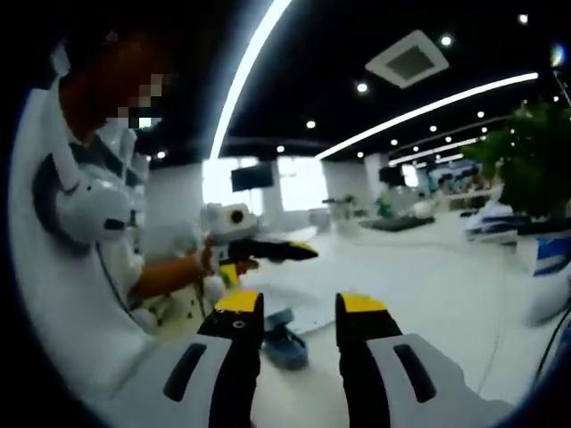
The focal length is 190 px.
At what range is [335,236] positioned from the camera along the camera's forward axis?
2.702 feet

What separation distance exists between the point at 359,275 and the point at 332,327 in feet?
0.554

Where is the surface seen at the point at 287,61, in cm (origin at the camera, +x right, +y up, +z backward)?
(-11.0, 204.5, -205.6)

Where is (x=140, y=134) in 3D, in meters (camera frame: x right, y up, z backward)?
(-3.142, 1.498, -2.658)

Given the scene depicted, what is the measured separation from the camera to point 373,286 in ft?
0.877

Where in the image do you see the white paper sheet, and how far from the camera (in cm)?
[300,303], 25.9 cm

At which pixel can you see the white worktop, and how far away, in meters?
(429, 303), 0.168 meters

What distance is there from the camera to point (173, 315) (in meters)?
1.348

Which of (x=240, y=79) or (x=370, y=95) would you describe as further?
(x=370, y=95)

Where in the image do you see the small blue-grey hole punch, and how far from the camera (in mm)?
[284, 343], 140 mm

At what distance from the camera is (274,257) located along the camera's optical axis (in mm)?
292

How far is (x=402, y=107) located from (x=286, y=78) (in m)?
2.574

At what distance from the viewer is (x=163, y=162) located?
3.787 metres

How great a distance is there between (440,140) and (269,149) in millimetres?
4823

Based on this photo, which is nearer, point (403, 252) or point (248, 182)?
point (403, 252)

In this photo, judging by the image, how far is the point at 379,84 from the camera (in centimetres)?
256.8

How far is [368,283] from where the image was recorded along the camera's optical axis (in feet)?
0.924

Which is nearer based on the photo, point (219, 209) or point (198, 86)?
point (219, 209)

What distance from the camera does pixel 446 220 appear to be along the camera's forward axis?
2.059ft

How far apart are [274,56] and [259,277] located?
2671 millimetres
